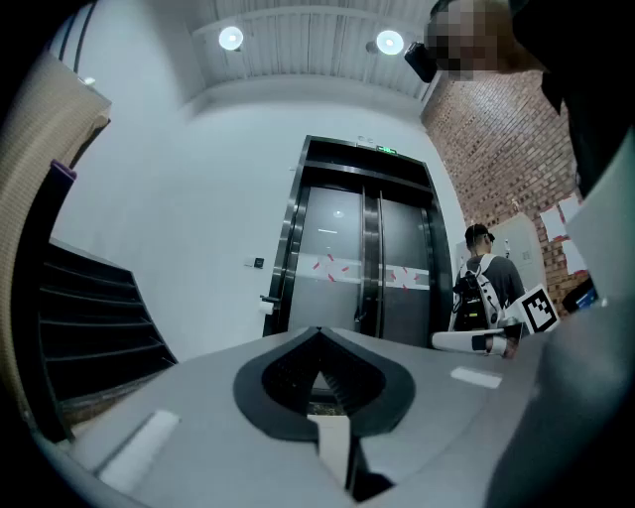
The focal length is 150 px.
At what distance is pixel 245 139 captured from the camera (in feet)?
6.183

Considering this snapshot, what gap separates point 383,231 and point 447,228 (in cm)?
97.8

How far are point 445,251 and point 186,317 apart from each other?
9.532ft

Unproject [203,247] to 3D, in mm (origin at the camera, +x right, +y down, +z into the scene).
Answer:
(-1179, -58, 1337)

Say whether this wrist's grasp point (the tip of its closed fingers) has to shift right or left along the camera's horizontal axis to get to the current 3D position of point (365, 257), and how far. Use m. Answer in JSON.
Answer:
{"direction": "right", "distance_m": 0.514}

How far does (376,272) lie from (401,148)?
7.064 feet

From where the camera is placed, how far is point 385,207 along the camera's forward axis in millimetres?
1809

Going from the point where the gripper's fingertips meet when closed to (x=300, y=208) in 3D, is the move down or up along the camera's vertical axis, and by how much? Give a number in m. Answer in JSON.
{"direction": "up", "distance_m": 0.579}

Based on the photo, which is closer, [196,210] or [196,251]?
[196,251]

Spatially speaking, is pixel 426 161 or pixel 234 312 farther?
pixel 426 161

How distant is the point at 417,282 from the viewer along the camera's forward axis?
5.098ft

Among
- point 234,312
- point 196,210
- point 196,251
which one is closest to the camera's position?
point 234,312

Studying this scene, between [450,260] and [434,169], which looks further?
[434,169]

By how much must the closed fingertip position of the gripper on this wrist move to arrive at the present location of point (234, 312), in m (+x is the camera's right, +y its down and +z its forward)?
(-0.748, 0.474, 1.079)

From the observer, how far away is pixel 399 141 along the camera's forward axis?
2075mm

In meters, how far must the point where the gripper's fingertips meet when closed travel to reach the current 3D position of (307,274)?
1.419

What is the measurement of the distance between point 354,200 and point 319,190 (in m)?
0.467

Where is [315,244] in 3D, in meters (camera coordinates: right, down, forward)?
(-0.028, -0.093, 1.613)

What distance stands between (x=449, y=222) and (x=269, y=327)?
98.66 inches

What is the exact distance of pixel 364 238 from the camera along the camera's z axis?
5.358 ft

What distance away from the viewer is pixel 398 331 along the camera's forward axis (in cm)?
136.6

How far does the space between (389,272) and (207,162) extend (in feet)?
9.426

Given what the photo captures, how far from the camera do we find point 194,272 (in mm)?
1257

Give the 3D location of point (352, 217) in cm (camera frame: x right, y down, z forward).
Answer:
(42.1, -42.6, 174.6)

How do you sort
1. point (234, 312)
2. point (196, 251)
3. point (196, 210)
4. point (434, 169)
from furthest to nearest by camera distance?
point (434, 169) → point (196, 210) → point (196, 251) → point (234, 312)

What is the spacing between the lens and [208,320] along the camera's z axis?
114.0 centimetres

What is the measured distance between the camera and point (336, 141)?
188.8 centimetres
